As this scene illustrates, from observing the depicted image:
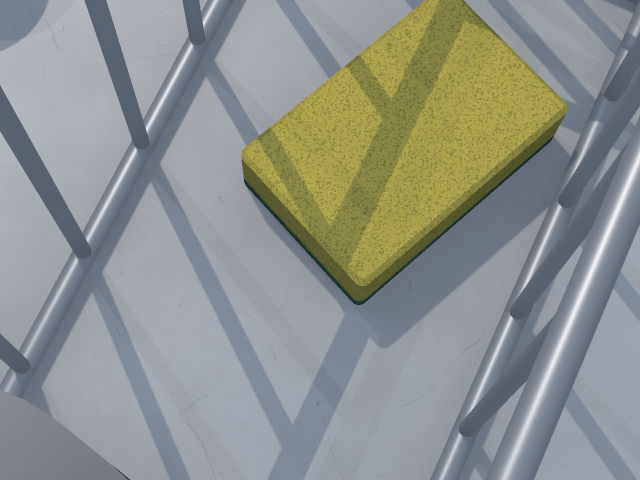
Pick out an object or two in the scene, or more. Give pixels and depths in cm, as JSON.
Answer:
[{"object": "sponge", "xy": [401, 144], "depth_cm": 47.2}]

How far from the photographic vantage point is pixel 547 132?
18.98 inches

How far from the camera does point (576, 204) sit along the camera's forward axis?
0.493 m

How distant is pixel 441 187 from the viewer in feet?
1.534

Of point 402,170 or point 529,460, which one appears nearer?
point 529,460

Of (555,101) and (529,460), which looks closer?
(529,460)

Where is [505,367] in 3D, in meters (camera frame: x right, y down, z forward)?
(0.067, 0.046, 0.475)

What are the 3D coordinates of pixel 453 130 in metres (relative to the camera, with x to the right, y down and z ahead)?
(0.048, -0.039, 0.474)

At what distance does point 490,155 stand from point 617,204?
0.192 m

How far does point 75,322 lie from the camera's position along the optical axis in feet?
1.590

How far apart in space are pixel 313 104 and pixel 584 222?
14.4cm

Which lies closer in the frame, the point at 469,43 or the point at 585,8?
the point at 469,43

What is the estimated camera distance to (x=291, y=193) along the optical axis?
46.6cm

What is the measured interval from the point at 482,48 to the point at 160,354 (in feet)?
0.535

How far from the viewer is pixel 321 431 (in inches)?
18.71

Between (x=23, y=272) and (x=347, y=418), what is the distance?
0.433 feet

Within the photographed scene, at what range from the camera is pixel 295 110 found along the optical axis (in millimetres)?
475

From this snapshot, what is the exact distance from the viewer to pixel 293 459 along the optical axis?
472mm
